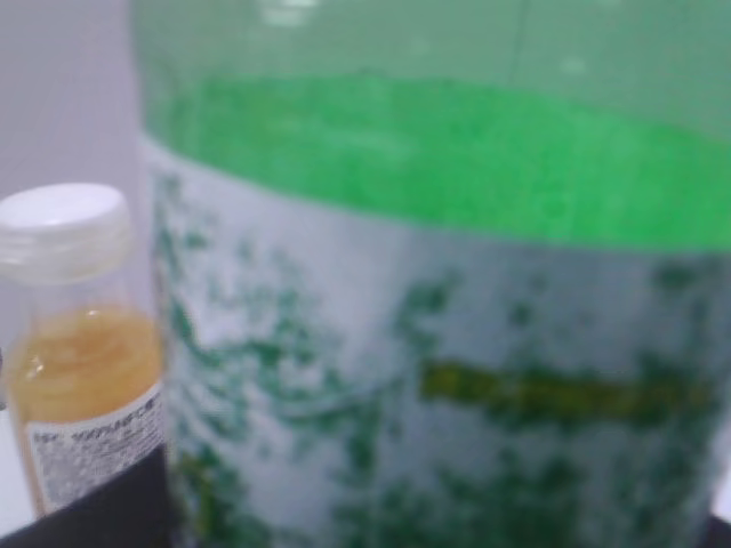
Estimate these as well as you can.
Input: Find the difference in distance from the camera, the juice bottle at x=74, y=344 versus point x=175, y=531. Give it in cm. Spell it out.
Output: twelve centimetres
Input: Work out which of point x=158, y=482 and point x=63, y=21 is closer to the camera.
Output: point x=158, y=482
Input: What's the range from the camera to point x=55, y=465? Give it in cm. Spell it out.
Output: nineteen centimetres
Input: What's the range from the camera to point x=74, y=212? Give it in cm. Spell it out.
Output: seventeen centimetres
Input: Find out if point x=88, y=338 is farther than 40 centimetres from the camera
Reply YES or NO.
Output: NO
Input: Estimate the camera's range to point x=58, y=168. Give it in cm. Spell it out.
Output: thirty-three centimetres
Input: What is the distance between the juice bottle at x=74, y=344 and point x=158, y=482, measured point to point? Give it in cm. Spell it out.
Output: twelve centimetres
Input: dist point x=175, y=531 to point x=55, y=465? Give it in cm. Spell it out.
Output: fifteen centimetres
